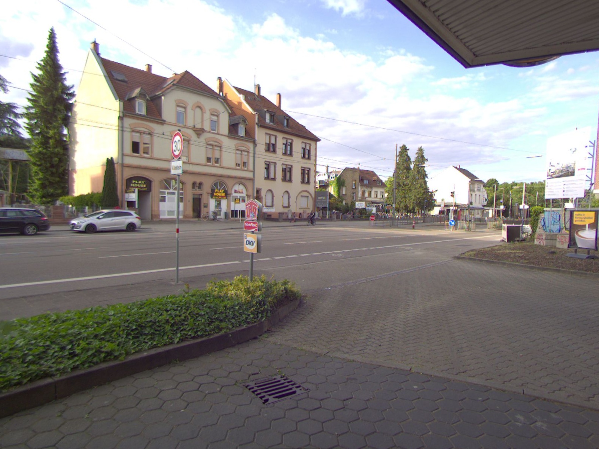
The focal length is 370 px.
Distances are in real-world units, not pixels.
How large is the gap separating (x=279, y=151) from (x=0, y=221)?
32.4m

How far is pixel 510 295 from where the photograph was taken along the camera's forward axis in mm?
7193

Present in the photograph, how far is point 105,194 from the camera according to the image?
103 ft

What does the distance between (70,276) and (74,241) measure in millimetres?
8034

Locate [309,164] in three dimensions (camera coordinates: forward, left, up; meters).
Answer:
(52.88, -1.37, 8.31)

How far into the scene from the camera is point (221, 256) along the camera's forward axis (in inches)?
512

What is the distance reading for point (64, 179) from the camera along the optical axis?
40952mm

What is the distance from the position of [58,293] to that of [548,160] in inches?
847

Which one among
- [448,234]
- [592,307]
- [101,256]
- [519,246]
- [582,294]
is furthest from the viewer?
[448,234]

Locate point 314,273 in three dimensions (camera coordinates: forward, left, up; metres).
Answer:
(10.17, -0.41, -1.30)

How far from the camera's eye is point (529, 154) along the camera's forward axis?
1791 inches

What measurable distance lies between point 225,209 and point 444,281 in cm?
3457

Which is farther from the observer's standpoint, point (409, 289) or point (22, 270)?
point (22, 270)

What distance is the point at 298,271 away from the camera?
402 inches

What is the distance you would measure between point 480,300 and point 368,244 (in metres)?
11.5

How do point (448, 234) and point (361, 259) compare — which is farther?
point (448, 234)

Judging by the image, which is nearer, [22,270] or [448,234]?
[22,270]

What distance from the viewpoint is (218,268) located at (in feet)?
35.4

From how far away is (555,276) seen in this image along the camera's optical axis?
909 centimetres

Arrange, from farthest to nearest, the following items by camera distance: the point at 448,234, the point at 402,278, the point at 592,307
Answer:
the point at 448,234, the point at 402,278, the point at 592,307

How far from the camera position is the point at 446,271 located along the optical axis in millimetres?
10308

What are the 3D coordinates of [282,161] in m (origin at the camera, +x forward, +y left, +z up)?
(48.70, 2.31, 7.97)

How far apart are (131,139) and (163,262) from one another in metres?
31.6
